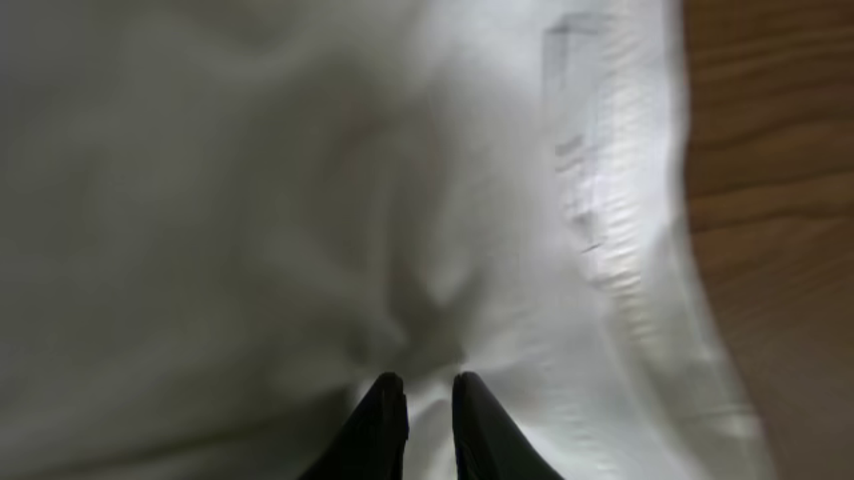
Question: Give the straight-line distance between the cloth at (339, 191) and the tool tip. (Unit: metres)
Answer: 0.061

